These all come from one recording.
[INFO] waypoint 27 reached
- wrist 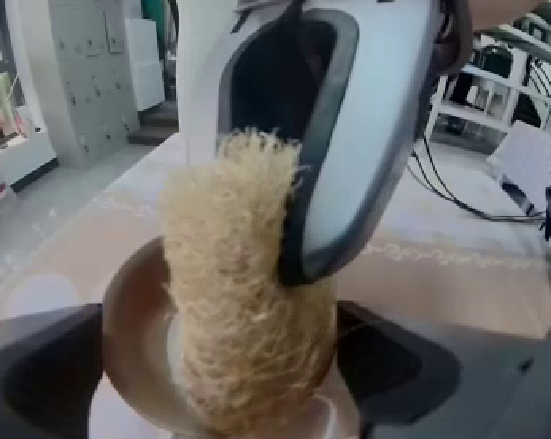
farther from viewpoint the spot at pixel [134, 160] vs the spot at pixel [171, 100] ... The spot at pixel [171, 100]
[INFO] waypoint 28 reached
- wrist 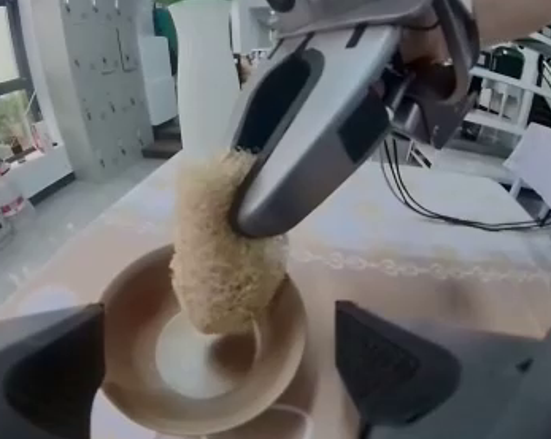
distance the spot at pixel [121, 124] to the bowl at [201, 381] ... 2.43 meters
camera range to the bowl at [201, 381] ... 0.12 meters
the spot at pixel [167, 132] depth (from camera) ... 2.45 meters
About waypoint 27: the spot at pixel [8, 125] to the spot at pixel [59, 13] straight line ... 1.15 meters
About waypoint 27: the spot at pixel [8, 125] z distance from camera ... 1.22 meters
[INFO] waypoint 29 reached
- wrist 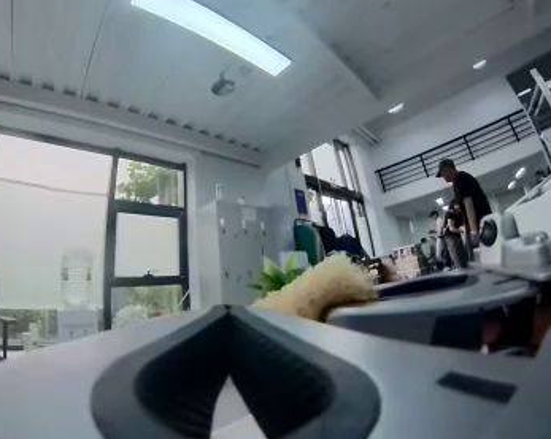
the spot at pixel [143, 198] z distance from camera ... 2.55 meters
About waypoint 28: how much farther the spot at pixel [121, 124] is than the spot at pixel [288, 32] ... 1.73 meters
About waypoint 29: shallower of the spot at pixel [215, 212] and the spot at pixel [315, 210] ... The spot at pixel [215, 212]
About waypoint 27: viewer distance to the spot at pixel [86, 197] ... 1.43 meters
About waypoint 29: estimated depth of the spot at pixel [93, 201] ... 2.10 meters
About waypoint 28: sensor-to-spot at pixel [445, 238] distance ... 0.24 meters
